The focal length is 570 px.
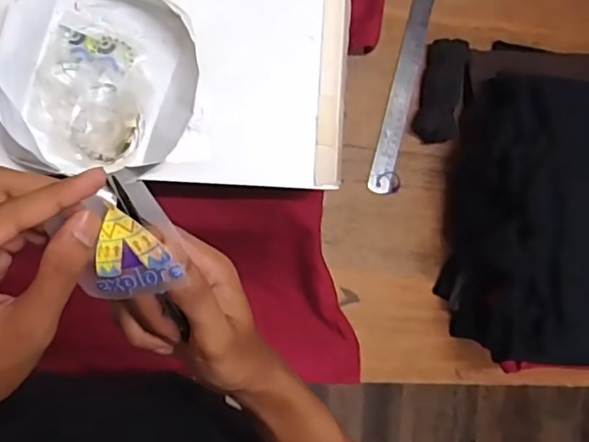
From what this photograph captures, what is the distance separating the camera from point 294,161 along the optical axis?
582 mm

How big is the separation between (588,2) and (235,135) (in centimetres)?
59.9

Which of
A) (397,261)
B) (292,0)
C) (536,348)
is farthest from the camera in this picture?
(397,261)

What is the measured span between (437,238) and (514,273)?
11.7 centimetres

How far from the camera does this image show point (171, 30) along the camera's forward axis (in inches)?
20.87

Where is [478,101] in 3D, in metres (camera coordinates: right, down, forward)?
(0.218, -0.147, 0.796)

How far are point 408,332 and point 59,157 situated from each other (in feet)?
1.681

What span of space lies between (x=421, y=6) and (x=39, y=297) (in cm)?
70.8

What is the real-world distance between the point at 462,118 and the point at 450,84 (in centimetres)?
4.6

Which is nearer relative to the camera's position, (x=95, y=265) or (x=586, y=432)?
(x=95, y=265)

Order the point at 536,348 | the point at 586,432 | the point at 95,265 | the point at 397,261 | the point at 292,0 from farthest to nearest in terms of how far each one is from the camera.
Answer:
1. the point at 586,432
2. the point at 397,261
3. the point at 536,348
4. the point at 292,0
5. the point at 95,265

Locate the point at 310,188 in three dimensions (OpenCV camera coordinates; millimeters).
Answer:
(10, -31, 582)

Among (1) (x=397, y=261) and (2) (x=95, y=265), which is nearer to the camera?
(2) (x=95, y=265)

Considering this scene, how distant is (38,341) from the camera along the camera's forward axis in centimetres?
24.9

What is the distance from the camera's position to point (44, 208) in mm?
247

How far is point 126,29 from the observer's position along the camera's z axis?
20.49 inches

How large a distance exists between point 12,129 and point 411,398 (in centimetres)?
145.3

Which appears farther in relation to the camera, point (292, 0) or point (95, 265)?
point (292, 0)

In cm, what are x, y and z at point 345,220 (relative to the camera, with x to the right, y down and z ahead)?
(5.8, 0.2, 77.1)

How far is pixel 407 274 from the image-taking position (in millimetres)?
800

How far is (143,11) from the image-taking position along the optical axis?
52.9 cm

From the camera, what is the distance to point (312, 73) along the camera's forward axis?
583 millimetres

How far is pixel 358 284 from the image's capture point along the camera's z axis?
77.3 cm
